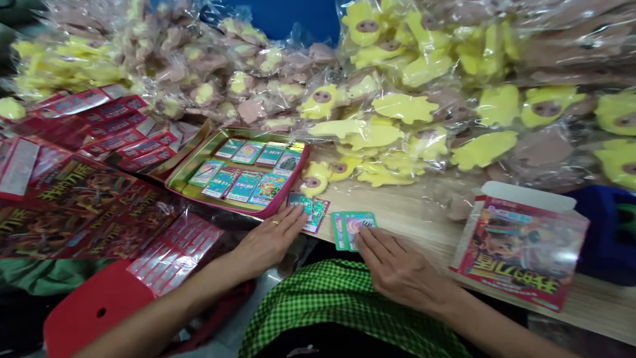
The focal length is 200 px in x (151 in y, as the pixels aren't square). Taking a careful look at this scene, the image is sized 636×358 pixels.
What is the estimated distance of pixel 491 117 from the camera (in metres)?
0.388

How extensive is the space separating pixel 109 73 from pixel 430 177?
92.8 centimetres

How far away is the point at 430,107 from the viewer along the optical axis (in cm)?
36.3

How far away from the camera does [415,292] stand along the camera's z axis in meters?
0.274

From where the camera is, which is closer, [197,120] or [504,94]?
[504,94]

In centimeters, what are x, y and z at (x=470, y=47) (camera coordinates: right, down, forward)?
(24.7, -28.7, 34.0)

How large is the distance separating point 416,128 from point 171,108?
580 millimetres

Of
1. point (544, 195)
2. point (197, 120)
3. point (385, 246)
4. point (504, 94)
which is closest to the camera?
point (385, 246)

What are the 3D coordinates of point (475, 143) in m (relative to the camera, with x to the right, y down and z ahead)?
(0.272, -0.083, 0.380)

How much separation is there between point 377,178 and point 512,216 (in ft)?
0.636

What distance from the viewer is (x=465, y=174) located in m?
0.415

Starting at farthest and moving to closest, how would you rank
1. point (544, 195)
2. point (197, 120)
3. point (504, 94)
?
point (197, 120), point (504, 94), point (544, 195)

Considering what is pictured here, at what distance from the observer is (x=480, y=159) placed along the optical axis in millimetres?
373

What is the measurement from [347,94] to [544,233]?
0.414m

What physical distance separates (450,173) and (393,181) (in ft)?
0.361

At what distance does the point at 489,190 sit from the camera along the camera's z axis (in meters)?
0.359

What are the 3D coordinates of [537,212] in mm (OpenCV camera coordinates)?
(302, 59, 323)

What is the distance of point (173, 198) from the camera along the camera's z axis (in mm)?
476

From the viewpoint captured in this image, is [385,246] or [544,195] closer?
[385,246]

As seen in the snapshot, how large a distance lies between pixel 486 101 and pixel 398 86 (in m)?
0.162

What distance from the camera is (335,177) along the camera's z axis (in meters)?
0.425

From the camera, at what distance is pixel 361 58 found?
37.4 cm

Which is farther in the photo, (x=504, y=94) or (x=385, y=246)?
(x=504, y=94)
